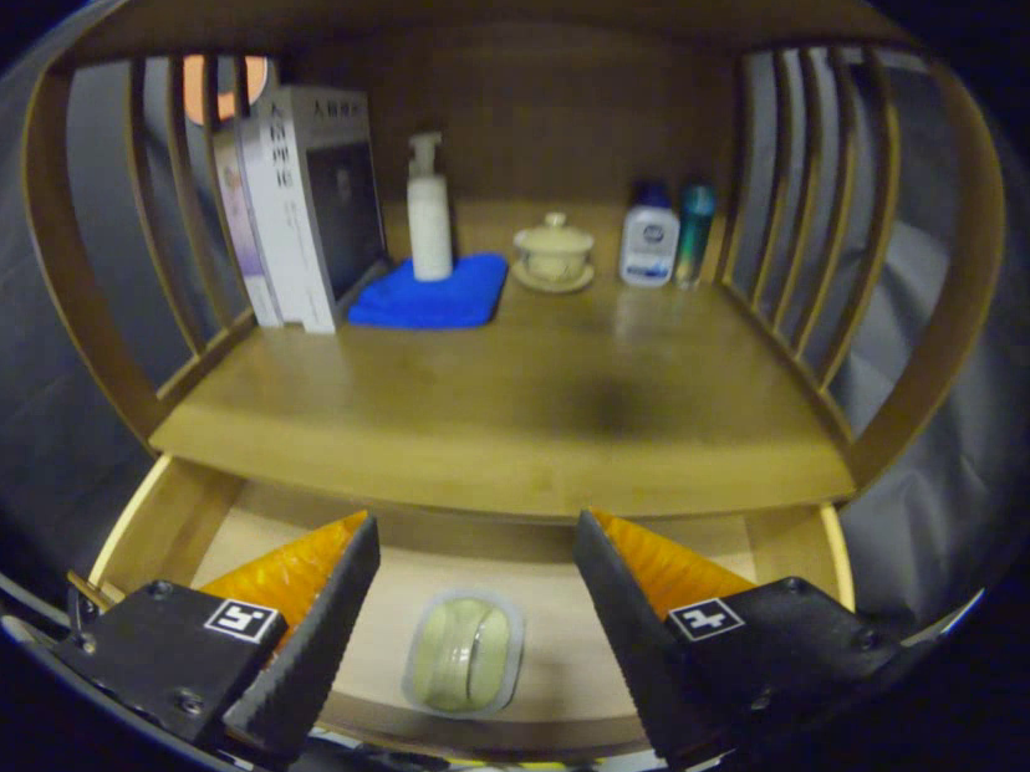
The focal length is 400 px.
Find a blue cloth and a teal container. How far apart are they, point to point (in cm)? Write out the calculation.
Blue cloth: pixel (403, 301), depth ~ 36.9 cm
Teal container: pixel (697, 210), depth ~ 36.3 cm
Difference across the image ~ 33.3 cm
Depth difference = 36.9 - 36.3 = 0.6 cm
Distance = sqrt(difference across the image**2 + depth difference**2) = sqrt(33.3**2 + 0.6**2) = 33.3 cm
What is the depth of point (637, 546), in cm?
11.2
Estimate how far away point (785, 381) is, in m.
0.27
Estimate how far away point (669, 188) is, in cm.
37.8
